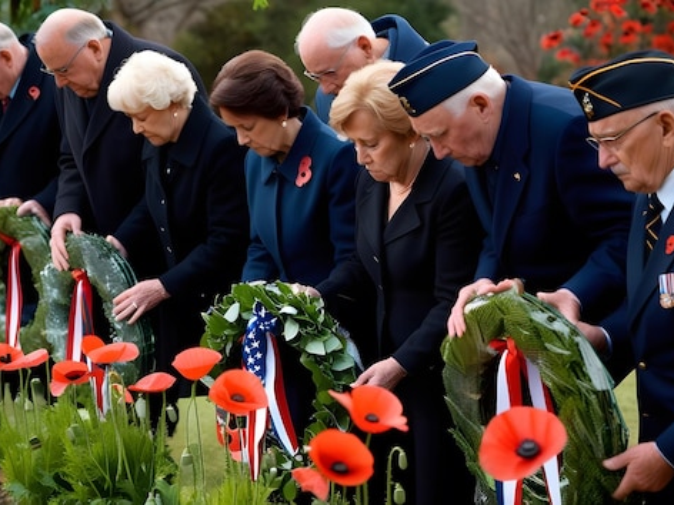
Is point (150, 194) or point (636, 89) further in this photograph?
point (150, 194)

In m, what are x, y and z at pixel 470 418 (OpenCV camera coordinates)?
(0.35, 0.44, 7.17)

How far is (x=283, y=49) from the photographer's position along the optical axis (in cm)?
3431

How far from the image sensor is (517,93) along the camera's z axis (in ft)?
24.5

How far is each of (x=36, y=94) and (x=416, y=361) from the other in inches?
179

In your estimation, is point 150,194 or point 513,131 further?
point 150,194

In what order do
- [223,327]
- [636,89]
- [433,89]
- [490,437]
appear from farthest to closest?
[223,327], [433,89], [636,89], [490,437]

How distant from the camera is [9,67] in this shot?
39.5ft

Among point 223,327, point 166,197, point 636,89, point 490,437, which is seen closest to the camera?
point 490,437

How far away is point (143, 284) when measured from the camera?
10146 millimetres

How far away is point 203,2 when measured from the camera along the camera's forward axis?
41.2 meters

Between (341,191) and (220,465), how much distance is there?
10.4 feet

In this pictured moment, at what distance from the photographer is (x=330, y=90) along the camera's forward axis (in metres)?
9.87

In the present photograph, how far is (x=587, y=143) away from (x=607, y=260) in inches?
14.5

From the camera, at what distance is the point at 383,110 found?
7.73 meters

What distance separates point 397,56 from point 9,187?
8.93ft

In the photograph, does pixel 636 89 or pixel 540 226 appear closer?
pixel 636 89

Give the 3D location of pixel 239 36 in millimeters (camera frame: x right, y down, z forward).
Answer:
(-1259, -2785, 34704)

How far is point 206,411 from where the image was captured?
13616 mm

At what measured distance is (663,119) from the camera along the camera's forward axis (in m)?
6.09

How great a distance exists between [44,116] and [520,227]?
195 inches

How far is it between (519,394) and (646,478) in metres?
0.79

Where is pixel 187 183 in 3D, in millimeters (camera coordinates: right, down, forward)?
(-561, -260, 10133)
